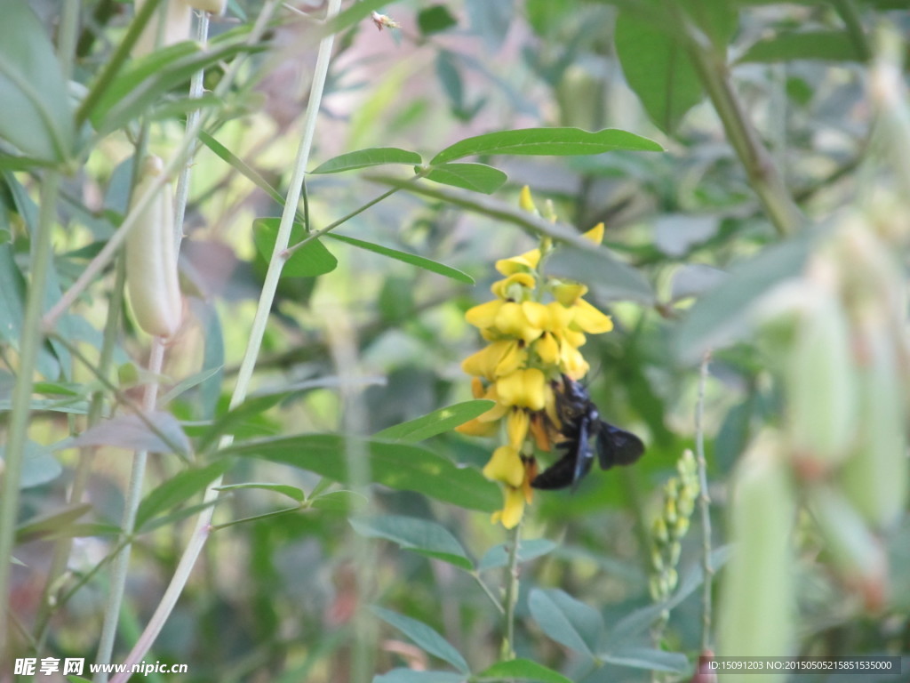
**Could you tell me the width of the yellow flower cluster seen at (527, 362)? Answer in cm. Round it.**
3 cm

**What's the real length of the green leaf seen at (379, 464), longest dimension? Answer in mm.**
59 mm

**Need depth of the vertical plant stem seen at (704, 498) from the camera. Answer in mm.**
383 mm

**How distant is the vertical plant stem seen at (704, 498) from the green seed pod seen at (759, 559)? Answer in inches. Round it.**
8 in

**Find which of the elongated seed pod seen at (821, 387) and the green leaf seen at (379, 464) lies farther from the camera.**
the green leaf

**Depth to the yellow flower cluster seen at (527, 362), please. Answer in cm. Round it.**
36 cm

